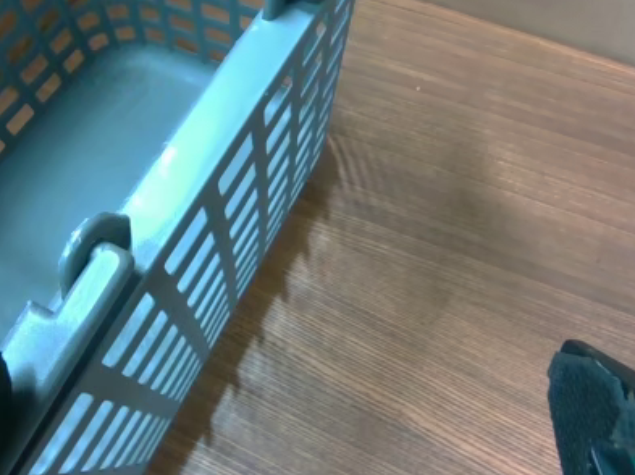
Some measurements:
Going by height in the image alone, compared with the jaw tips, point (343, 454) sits lower.
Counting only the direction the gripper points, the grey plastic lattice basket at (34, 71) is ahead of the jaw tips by 354 mm.
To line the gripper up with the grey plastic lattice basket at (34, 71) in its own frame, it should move 203 mm to the left and 31 mm down.
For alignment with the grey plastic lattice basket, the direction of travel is left.
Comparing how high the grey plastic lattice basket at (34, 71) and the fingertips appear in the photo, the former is higher.
